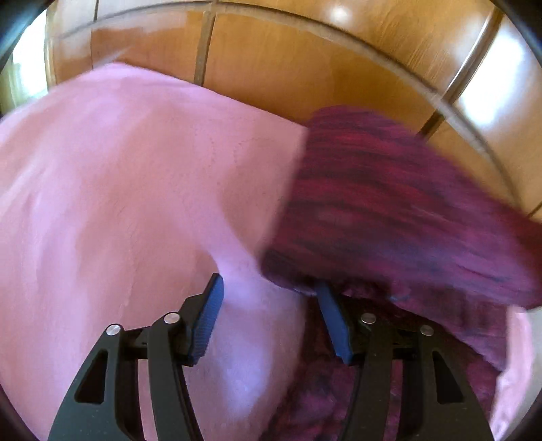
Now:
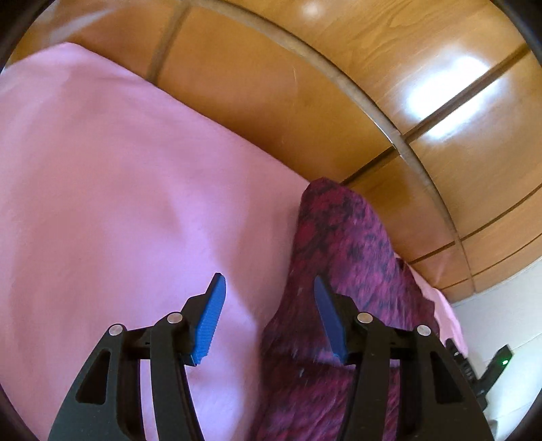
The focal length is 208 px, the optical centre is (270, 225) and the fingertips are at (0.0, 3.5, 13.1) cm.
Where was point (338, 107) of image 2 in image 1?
[373, 76]
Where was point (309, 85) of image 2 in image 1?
[340, 61]
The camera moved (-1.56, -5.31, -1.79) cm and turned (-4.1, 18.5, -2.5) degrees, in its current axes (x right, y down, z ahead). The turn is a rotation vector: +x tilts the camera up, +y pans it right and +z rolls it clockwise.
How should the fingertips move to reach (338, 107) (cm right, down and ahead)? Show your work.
Match in image 1: (373, 76)
Lens distortion: too large to triangulate
Depth: about 25.9 cm
Right of the camera: about 10.1 cm
Down from the camera: about -17.4 cm
Offset = (right, down, depth) - fingertips = (10.1, -17.4, 25.9) - (0.0, 3.5, 13.1) = (10.1, -20.9, 12.8) cm
Between the fingers? no
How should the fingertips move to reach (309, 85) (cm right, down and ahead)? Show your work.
Match in image 1: (340, 61)
Lens distortion: too large to triangulate
Depth: about 24.2 cm
Right of the camera: about 5.5 cm
Down from the camera: about -19.7 cm
Offset = (right, down, depth) - fingertips = (5.5, -19.7, 24.2) - (0.0, 3.5, 13.1) = (5.5, -23.2, 11.1) cm
Between the fingers? no
